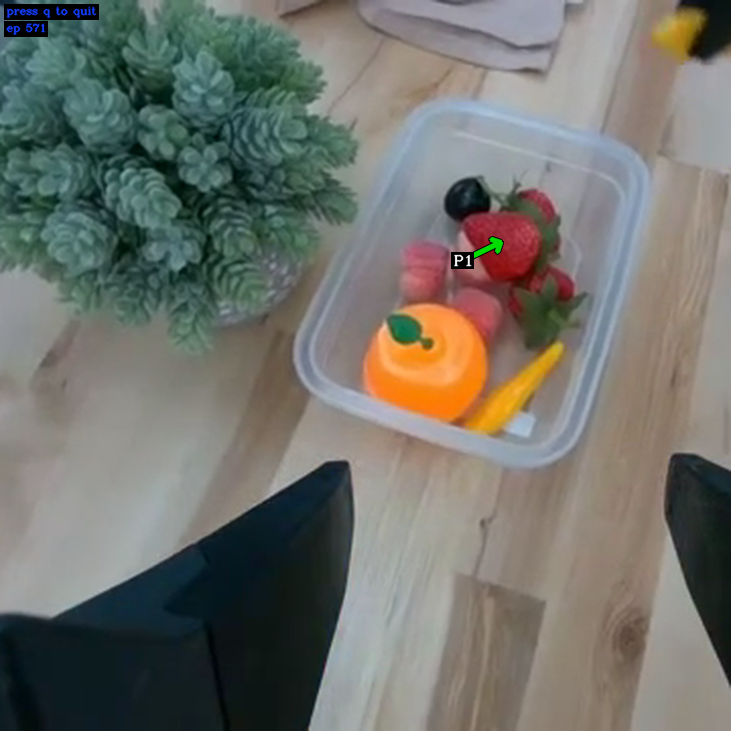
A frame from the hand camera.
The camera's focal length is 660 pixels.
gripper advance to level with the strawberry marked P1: 21 cm
